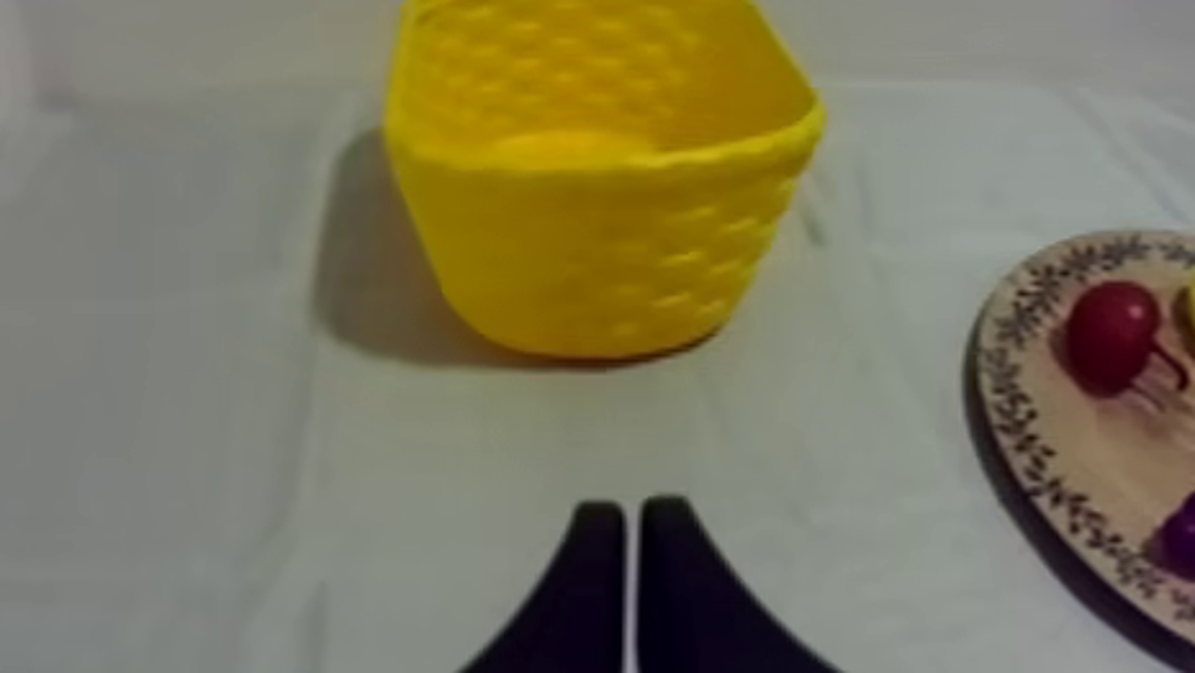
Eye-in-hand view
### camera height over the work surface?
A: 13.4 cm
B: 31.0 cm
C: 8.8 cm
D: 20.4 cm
B

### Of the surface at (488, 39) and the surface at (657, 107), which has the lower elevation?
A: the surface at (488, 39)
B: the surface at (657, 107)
B

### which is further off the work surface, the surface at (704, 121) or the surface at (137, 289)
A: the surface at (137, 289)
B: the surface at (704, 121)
B

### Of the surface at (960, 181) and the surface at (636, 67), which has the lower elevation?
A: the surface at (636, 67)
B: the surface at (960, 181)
B

